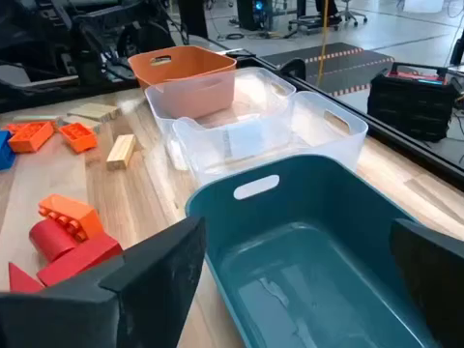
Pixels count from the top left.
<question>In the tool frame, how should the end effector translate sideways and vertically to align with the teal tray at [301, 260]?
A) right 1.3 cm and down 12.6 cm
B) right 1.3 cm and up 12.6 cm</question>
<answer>A</answer>
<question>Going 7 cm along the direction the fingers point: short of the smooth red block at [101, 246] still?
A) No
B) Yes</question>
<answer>B</answer>
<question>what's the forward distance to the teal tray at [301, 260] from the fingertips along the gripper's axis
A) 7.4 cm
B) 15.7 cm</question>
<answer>B</answer>
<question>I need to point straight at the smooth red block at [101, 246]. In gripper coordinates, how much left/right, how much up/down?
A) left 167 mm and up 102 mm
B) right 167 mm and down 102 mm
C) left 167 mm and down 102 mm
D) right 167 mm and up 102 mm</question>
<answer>C</answer>
